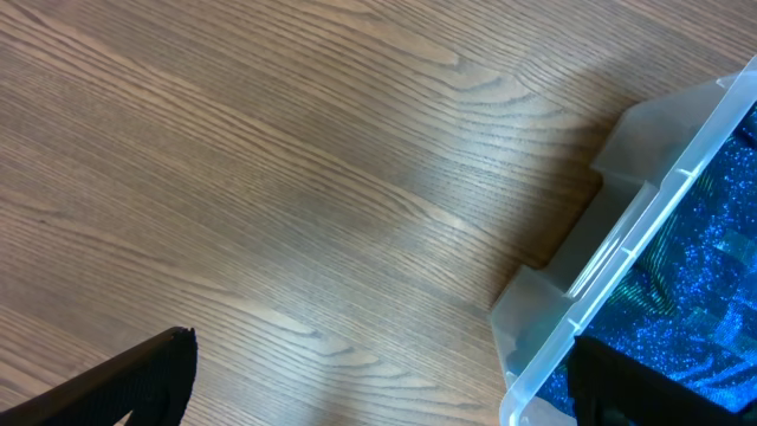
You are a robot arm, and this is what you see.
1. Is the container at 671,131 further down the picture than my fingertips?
no
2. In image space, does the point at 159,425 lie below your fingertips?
yes
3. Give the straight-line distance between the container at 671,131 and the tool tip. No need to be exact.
10 in
